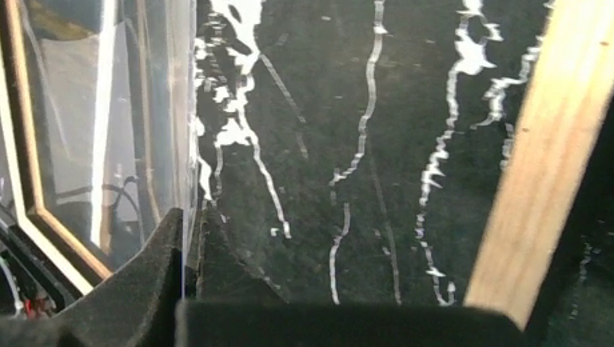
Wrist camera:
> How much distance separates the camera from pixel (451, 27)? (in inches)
6.2 in.
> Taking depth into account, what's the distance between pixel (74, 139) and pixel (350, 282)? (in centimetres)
21.4 cm.
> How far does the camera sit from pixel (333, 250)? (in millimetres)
217 mm.
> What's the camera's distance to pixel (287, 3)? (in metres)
0.194 m.
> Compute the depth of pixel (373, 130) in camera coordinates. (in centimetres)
18.7 cm.
